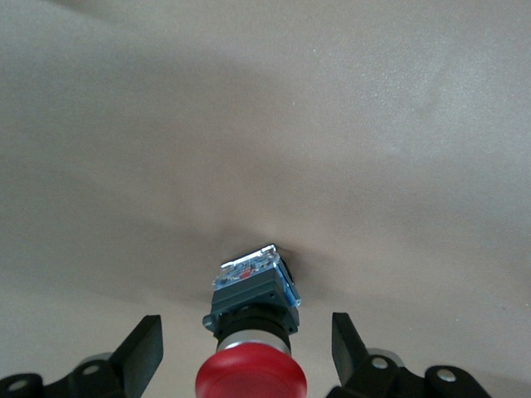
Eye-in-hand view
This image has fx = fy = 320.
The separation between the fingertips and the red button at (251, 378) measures 2 in.
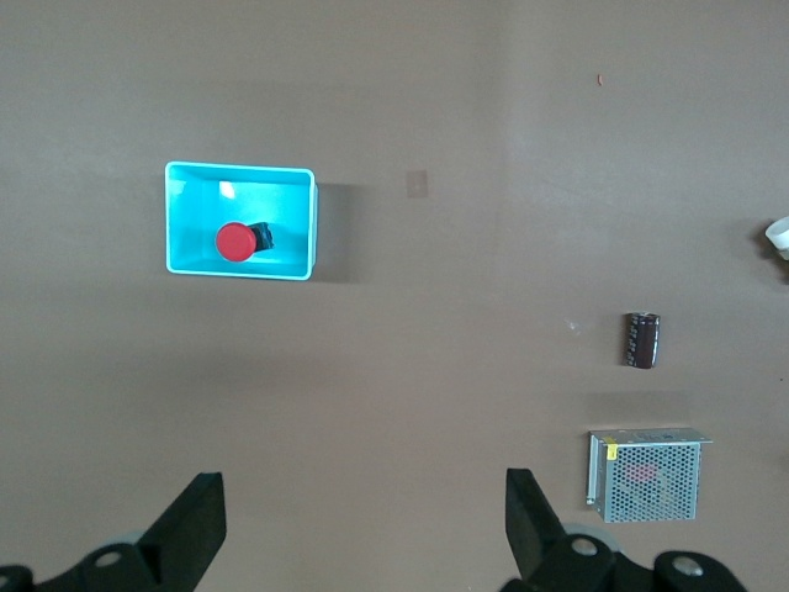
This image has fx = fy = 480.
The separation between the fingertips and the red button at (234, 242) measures 14 in.
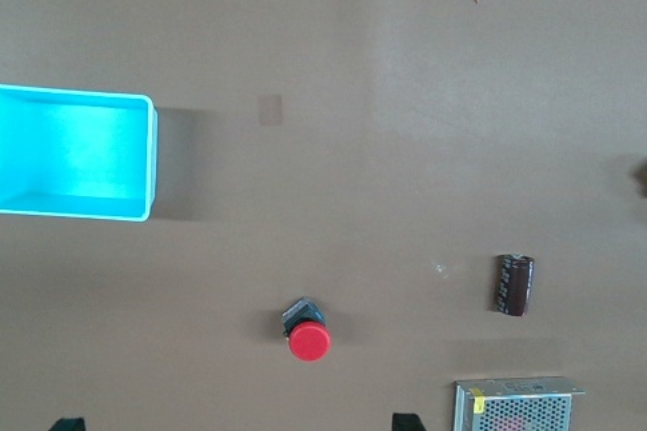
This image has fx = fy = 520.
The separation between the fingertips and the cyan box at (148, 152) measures 13 in.
